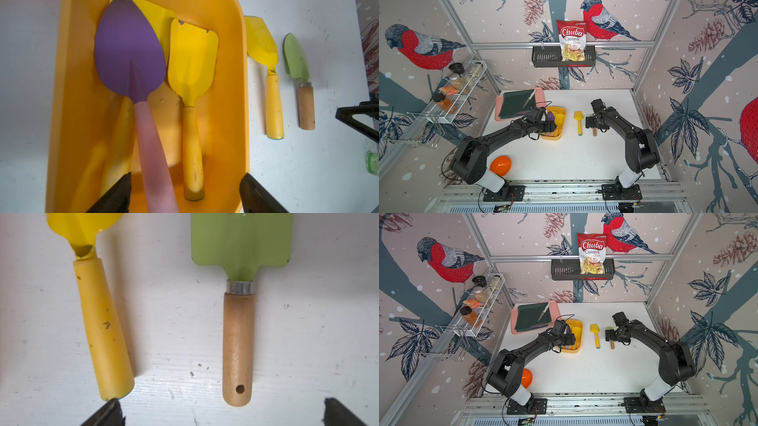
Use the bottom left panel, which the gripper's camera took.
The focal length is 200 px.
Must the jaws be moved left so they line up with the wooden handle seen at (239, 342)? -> No
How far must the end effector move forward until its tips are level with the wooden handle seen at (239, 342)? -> I'd say 0.049 m.
